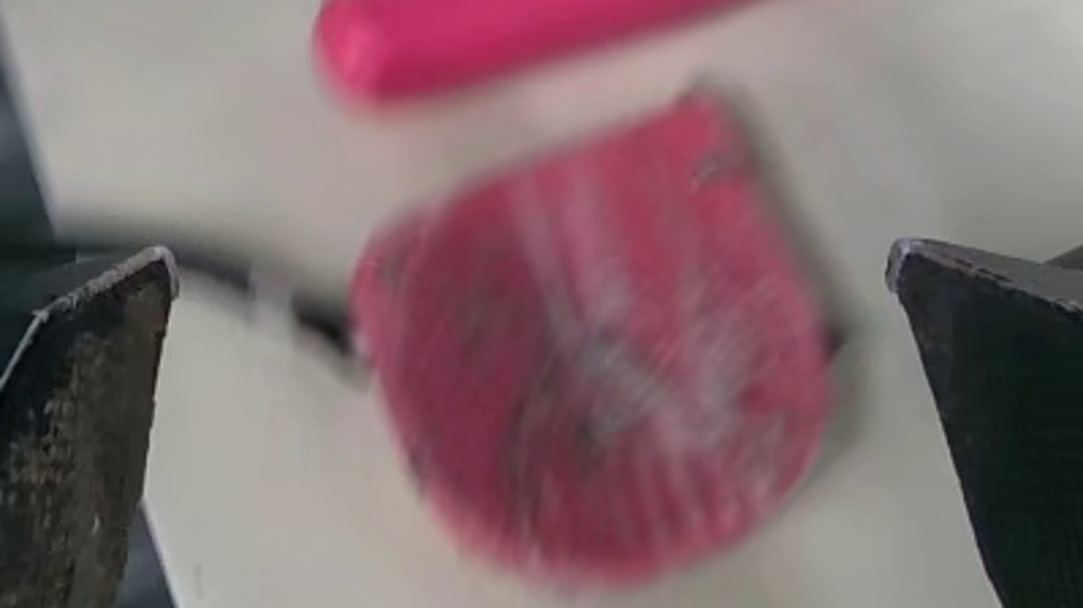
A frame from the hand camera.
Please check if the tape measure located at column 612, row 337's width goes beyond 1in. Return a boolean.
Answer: True
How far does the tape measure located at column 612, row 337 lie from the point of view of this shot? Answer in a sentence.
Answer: From where the picture was taken, the tape measure located at column 612, row 337 is about 0.131m away.
